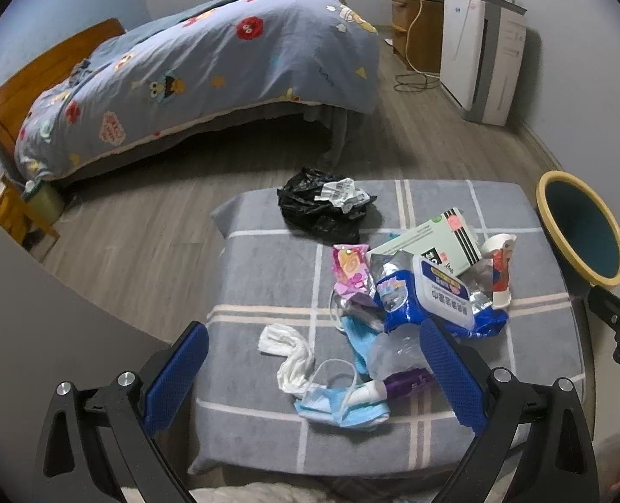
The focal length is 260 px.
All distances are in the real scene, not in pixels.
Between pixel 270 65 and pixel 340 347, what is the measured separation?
696 mm

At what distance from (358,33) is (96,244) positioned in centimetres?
114.0

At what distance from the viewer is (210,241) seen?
2.260 ft

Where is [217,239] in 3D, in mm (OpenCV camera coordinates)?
(-252, -33, 689)

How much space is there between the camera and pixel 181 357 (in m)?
0.08

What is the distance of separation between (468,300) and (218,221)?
1.370ft

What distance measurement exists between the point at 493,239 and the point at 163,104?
944 millimetres

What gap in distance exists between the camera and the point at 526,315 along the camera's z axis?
0.821 ft

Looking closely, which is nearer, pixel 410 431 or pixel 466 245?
pixel 410 431

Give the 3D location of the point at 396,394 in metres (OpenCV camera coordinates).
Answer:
(0.081, 0.136, 0.212)

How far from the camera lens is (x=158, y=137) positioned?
0.78 meters

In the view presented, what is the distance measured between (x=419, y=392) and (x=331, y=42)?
743mm

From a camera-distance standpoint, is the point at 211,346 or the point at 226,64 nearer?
the point at 211,346

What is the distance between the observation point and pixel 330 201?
1.113ft

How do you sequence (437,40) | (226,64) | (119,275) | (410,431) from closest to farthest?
(410,431) < (226,64) < (119,275) < (437,40)

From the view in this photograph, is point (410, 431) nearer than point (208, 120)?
Yes

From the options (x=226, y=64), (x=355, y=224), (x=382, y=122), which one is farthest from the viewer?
(x=382, y=122)

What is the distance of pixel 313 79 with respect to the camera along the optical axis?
573 mm

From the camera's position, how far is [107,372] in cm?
25.5

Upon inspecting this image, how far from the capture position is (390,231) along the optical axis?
35.5 cm

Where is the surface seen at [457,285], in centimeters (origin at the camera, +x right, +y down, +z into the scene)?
(15.5, 3.6, 24.4)

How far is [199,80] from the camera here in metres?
0.61

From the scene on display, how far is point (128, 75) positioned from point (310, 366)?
101.8 centimetres
